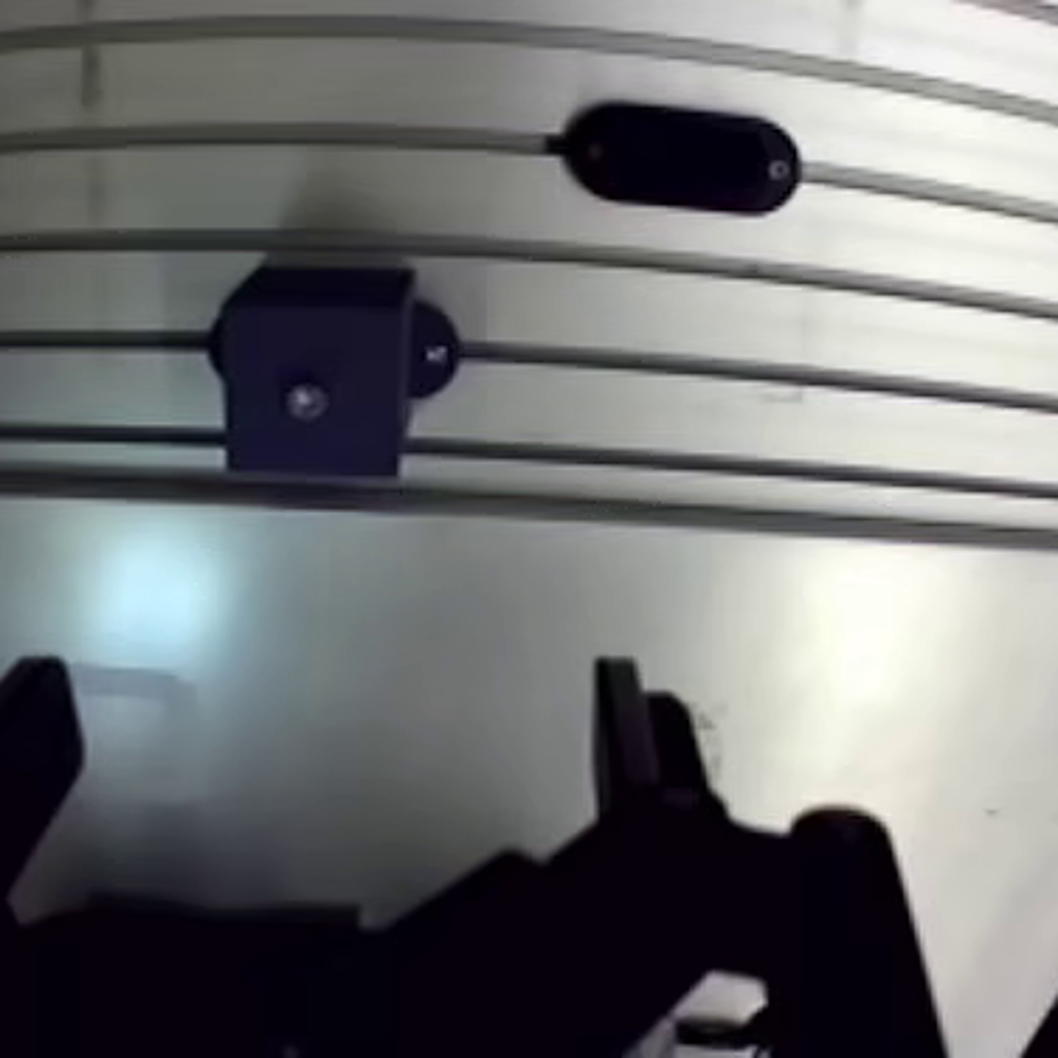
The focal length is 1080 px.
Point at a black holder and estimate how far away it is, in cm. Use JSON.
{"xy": [330, 350], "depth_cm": 42.8}
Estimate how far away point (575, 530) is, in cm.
53.6
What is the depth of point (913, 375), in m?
0.510
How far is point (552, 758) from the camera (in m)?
0.604
